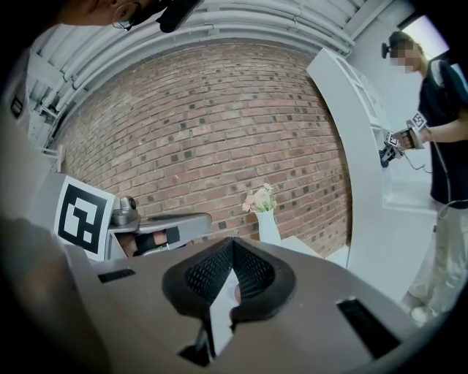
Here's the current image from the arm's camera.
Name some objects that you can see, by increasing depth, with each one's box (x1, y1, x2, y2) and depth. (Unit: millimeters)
1. pink and white flower: [242, 183, 276, 212]; 405 mm
2. white flower vase: [255, 210, 281, 246]; 419 mm

